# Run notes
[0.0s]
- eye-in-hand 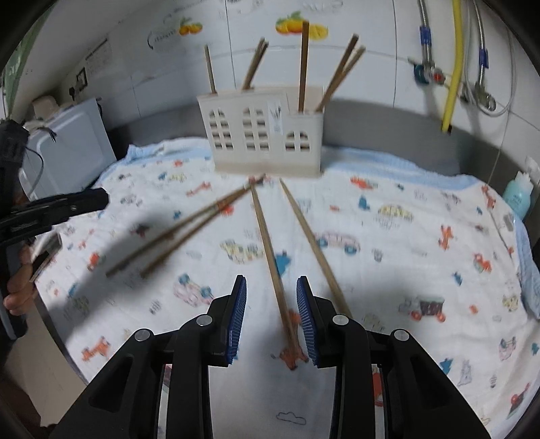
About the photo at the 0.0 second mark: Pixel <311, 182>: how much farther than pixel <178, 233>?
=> 5.6 centimetres farther.
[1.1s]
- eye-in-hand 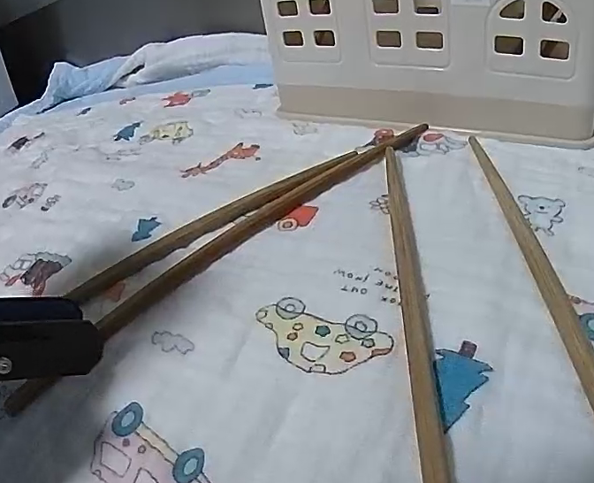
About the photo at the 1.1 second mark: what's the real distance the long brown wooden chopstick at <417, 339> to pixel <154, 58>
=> Somewhere around 42.6 centimetres.
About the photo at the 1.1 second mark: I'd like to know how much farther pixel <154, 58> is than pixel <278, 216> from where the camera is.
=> Pixel <154, 58> sits 24.6 centimetres further back.
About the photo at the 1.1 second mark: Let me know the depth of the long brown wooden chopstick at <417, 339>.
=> 16.0 centimetres or so.
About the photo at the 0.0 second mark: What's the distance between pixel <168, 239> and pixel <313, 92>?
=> I'd say 30.1 centimetres.
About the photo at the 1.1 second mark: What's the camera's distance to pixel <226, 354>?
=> About 17.9 centimetres.
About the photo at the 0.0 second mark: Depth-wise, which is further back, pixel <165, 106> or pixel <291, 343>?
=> Pixel <165, 106> is further away.
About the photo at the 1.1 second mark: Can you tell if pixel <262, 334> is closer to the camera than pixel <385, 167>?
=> Yep
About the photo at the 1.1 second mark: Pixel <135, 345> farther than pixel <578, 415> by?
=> Around 6.7 centimetres, I think.
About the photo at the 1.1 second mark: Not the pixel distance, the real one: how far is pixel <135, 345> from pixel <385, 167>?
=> It's about 13.9 centimetres.
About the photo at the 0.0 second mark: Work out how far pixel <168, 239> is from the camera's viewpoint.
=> 24.9 centimetres.
